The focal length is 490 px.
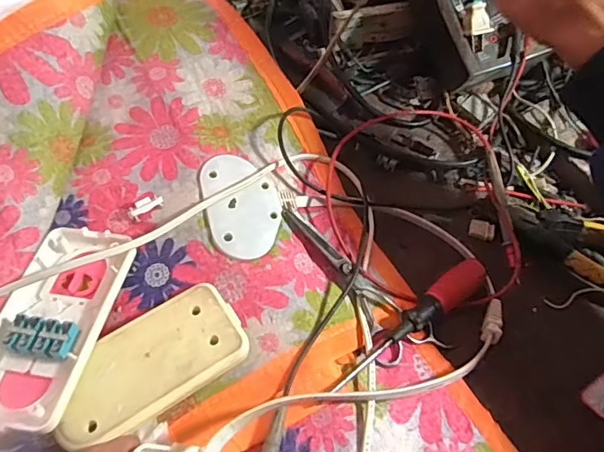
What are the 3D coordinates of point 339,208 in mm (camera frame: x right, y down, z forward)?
(30, -14, 392)

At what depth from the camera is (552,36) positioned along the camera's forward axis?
0.981 feet

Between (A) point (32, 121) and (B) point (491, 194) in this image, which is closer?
(A) point (32, 121)

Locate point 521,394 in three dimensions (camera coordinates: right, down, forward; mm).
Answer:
(152, 117, 341)

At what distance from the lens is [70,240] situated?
329 millimetres

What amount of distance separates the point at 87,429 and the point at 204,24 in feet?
1.08

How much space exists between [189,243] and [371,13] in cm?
31.5

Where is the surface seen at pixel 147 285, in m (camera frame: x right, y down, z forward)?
(-0.103, 0.040, 0.325)

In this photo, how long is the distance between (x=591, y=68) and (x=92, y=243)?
337 mm

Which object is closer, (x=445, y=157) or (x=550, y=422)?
(x=550, y=422)

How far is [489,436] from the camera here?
1.053ft

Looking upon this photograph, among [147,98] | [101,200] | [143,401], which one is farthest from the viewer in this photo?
[147,98]

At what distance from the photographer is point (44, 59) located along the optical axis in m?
0.34

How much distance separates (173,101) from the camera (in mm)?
388

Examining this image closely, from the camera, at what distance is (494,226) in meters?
0.41

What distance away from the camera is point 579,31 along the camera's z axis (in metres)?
0.29

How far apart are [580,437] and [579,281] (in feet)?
0.38

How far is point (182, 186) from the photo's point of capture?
0.35m

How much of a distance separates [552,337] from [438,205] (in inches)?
5.46

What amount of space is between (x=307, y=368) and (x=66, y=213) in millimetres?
199

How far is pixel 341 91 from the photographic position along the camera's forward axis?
47.7 centimetres

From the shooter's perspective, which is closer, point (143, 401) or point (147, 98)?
point (143, 401)

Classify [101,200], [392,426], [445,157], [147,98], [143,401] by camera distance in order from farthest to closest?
[445,157], [147,98], [101,200], [392,426], [143,401]
